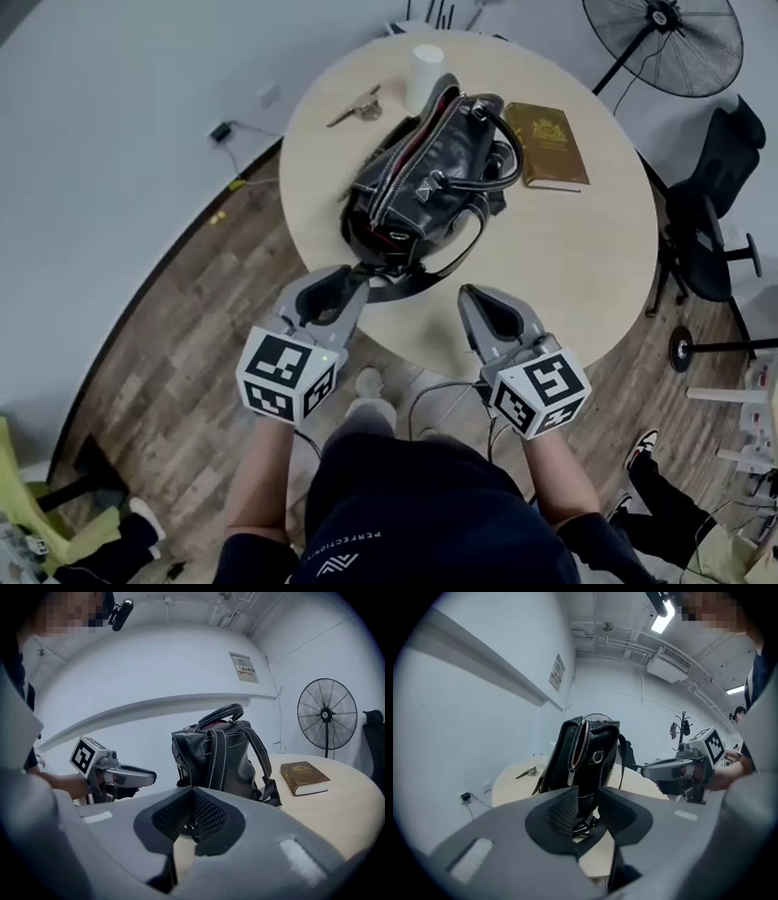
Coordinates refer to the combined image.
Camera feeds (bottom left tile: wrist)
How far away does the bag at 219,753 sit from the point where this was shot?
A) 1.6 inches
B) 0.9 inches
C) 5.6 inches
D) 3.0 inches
C
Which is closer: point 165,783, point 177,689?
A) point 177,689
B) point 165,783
A
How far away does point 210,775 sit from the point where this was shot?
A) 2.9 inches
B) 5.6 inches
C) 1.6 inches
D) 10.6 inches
B
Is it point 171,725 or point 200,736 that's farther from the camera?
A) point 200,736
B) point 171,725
B
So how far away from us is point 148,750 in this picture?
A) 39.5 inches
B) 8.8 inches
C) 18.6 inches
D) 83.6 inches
A
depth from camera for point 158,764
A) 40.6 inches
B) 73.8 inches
A
